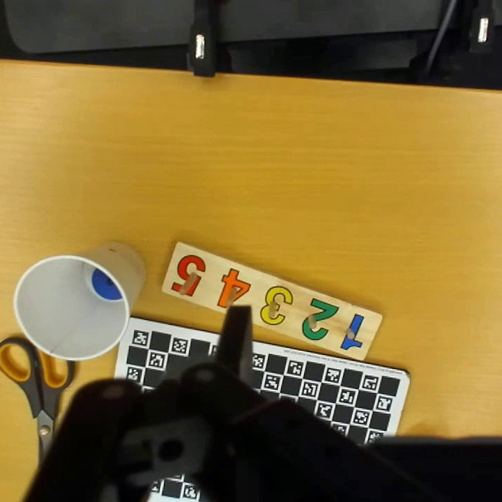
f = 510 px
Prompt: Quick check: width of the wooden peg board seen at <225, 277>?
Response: 51 mm

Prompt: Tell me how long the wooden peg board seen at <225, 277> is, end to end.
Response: 212 mm

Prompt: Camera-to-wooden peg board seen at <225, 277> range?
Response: 496 mm

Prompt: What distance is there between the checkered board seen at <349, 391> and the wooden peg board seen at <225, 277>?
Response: 175 mm

